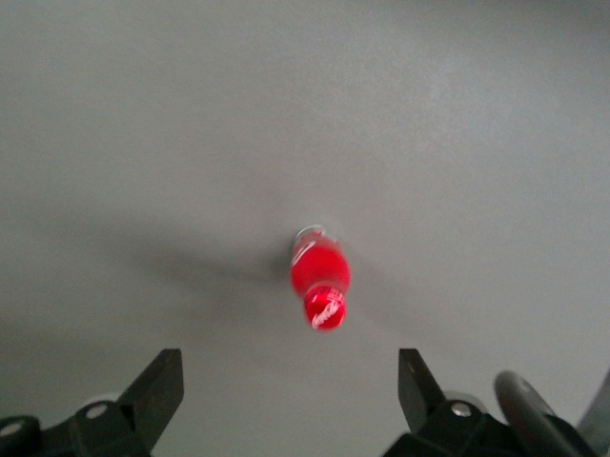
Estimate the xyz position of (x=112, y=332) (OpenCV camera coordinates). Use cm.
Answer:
(-22.5, 11.9, 41.8)

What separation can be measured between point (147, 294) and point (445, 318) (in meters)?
0.347

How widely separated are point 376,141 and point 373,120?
2.2cm

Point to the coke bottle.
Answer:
(319, 276)

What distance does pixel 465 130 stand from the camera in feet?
1.289

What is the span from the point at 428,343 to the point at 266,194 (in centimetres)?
26.1

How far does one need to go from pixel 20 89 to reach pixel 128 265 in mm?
206

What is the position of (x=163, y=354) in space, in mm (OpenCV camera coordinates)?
(-53, 46, 133)

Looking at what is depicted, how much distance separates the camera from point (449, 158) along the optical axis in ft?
1.306

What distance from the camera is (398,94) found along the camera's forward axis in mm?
383

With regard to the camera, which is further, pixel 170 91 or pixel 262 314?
pixel 262 314

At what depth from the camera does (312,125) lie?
38.5 centimetres

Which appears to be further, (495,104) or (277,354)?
(277,354)

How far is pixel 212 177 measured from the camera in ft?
1.281

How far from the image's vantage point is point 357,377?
17.43 inches

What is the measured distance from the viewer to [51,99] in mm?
369

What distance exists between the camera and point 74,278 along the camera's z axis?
0.405m

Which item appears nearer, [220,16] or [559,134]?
[220,16]
